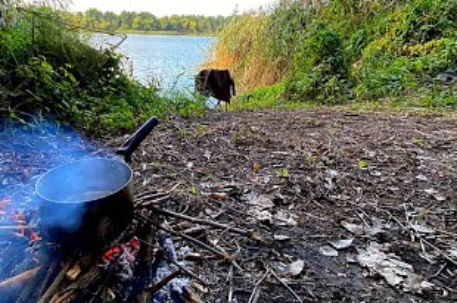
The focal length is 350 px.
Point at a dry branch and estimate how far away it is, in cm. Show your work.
Location: (211, 224)
Edges: (151, 208), (263, 239)
Span in the image = √((263 − 151)² + (239 − 208)²) = 116 px
Physical span ≈ 27.0 cm
Distance = focal length × physical span ÷ span in the image = 350 × 27.0 ÷ 116 = 81.5 cm
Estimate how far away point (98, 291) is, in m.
0.676
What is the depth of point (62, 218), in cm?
68.7
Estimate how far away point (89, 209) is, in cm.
69.1
